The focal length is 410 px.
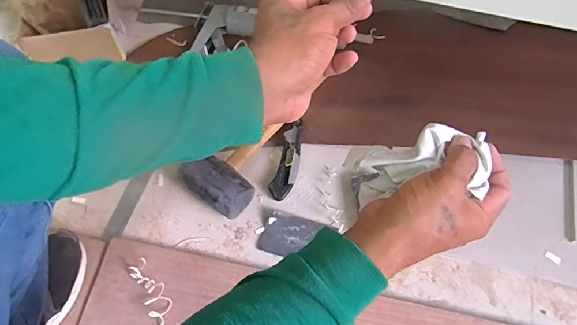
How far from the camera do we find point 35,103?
0.240 m

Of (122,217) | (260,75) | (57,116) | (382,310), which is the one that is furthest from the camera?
(122,217)

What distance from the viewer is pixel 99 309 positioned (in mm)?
593

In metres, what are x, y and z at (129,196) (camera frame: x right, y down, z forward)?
(-0.264, 0.057, 0.680)

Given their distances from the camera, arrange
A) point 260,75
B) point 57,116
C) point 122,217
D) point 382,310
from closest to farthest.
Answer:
1. point 57,116
2. point 260,75
3. point 382,310
4. point 122,217

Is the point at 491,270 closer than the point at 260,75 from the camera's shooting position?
No

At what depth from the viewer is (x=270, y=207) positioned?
0.676 metres

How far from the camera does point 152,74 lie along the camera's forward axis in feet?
0.884

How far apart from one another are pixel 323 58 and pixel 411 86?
0.471 m

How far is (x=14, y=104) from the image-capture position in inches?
9.25

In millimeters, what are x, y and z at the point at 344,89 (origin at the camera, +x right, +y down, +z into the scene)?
(103, -133, 751)

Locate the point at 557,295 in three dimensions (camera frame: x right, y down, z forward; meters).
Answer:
(0.417, 0.206, 0.636)

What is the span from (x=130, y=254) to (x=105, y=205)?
107mm

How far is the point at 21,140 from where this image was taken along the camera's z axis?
0.237 m

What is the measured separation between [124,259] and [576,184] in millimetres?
745

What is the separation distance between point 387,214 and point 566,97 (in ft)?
1.930

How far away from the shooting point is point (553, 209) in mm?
685

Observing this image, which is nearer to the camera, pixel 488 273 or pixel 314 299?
pixel 314 299

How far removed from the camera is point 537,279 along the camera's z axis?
642 millimetres

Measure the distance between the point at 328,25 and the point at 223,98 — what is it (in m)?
0.099

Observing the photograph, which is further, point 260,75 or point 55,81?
point 260,75

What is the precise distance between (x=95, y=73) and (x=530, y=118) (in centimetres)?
69.8

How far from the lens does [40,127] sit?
240 mm
